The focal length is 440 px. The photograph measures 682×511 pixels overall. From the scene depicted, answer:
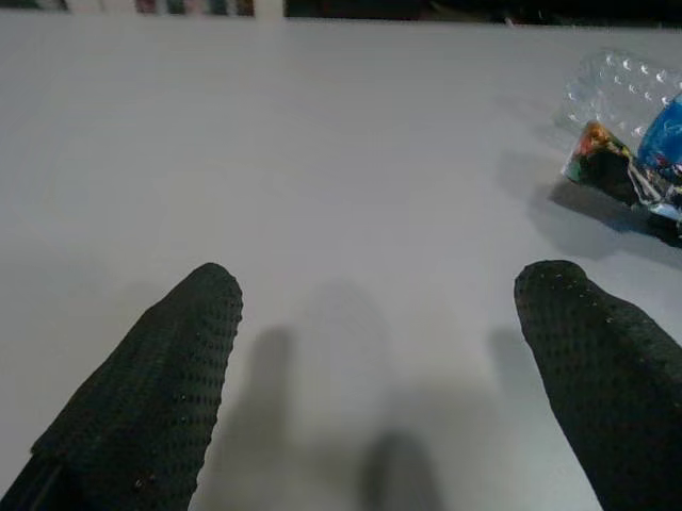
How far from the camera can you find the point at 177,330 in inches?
2.77

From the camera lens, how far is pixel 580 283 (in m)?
0.082

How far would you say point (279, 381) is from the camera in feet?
0.506

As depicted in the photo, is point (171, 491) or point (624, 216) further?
point (624, 216)

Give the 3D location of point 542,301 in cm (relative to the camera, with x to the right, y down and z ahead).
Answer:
(4.1, 1.0, 9.0)

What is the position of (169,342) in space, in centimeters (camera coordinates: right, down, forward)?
(-2.7, 1.4, 6.8)

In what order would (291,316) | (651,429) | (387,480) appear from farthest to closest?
(291,316), (387,480), (651,429)

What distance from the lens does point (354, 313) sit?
0.593 ft

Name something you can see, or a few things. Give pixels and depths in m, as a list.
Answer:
- wrapper (602, 160): 0.217 m

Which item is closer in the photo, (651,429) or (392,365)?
(651,429)

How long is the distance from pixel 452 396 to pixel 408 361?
20mm

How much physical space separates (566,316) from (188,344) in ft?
0.222

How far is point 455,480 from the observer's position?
130 mm

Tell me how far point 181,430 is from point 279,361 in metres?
0.094

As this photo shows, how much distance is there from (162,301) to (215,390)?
0.020 m

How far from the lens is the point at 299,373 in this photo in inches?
6.20

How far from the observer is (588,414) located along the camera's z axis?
74mm

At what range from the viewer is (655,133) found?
256mm
